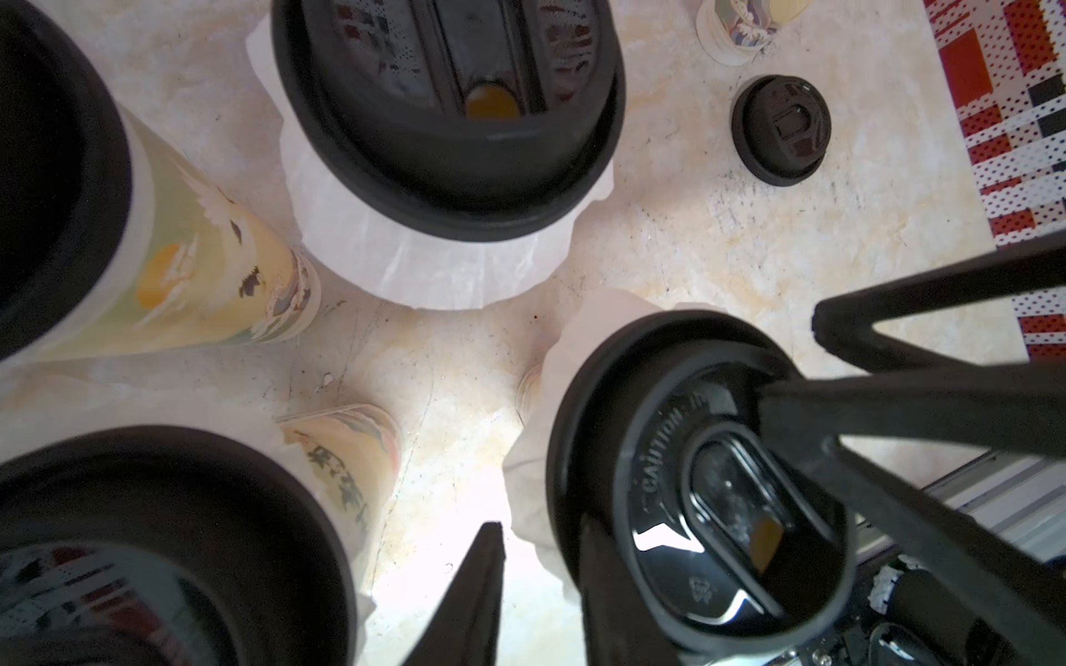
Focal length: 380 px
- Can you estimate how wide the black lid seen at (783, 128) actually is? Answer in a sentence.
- I'd say 3.4 inches.
